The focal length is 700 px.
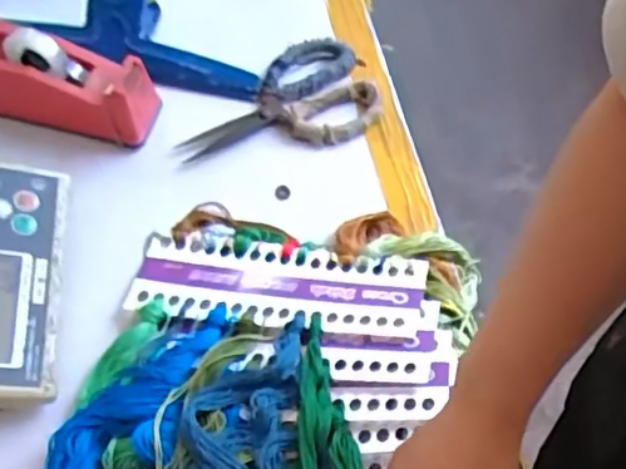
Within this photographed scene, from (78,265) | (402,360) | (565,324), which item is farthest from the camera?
(78,265)

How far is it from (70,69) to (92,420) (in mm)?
311

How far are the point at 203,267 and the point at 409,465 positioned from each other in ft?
0.89

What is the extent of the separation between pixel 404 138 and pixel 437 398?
293 mm

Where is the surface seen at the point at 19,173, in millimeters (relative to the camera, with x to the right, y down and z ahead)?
(-246, -50, 623)

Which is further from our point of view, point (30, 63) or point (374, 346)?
point (30, 63)

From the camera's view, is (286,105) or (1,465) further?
(286,105)

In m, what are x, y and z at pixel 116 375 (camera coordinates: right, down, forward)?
(-0.152, 0.110, 0.556)

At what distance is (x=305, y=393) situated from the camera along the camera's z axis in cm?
50.6

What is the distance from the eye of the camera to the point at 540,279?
353mm

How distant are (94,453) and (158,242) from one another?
0.19m

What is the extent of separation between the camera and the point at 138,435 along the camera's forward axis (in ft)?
1.66

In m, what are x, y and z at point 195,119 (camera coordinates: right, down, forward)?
(-0.119, -0.116, 0.740)

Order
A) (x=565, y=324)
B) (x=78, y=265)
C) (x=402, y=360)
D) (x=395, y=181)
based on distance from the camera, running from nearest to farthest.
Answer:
(x=565, y=324)
(x=402, y=360)
(x=78, y=265)
(x=395, y=181)

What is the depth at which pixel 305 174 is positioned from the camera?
0.69 metres

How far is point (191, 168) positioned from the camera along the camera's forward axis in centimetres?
67.3

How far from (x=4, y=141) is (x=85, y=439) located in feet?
0.99

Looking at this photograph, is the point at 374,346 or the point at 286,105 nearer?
the point at 374,346

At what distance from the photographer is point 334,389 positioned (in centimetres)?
52.3

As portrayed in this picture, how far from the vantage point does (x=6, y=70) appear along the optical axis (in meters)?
0.65

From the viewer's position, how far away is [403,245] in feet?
2.00

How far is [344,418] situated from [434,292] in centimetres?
14.7

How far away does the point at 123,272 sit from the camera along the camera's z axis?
2.037 ft
